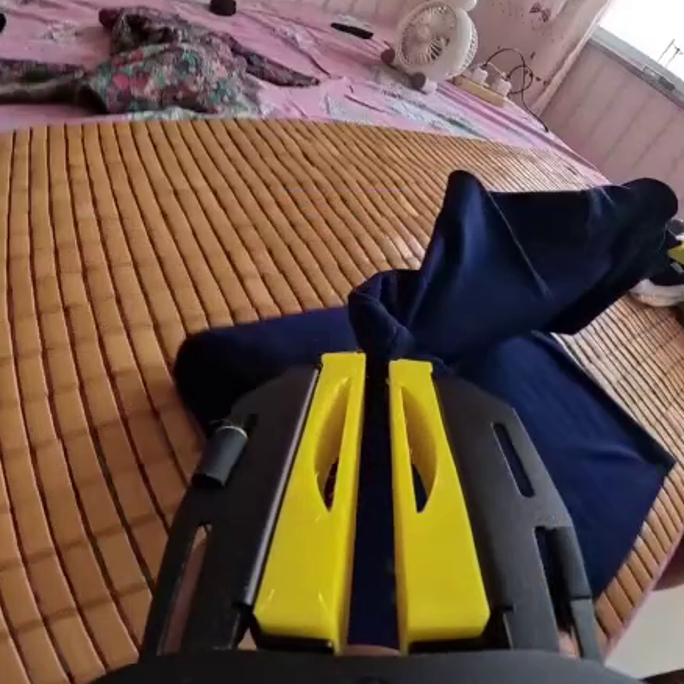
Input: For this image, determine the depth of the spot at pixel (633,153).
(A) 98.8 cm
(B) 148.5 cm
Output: B
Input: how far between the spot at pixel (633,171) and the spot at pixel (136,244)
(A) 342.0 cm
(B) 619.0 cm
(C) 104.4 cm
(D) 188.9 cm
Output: D
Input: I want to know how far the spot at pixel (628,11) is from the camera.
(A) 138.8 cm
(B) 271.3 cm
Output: A
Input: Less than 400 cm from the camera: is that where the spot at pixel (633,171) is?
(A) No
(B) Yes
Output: B
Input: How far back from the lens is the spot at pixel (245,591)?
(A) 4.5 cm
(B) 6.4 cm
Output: B
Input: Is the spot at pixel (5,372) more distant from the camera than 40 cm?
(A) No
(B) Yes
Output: A
